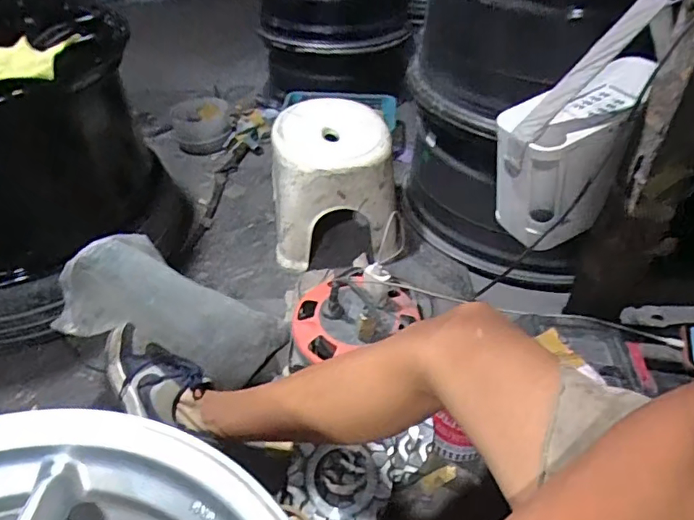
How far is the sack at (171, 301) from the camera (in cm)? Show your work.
Edge pixels: (62, 270), (283, 347)
Physical size ≈ 34.4 cm
Size in pixels = sqrt((283 - 62)^2 + (347 - 270)^2) = 234 px
Focal length ≈ 510 px
Depth = focal length * physical size / size in pixels = 510 * 34.4 / 234 = 75.0 cm
